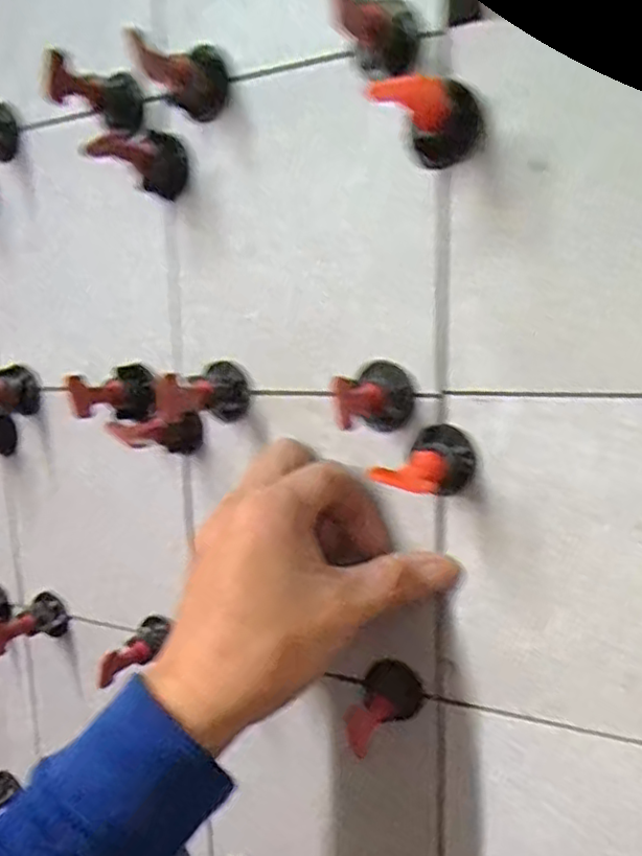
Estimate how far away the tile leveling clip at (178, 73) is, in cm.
31.1
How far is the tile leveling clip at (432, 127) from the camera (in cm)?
26.4
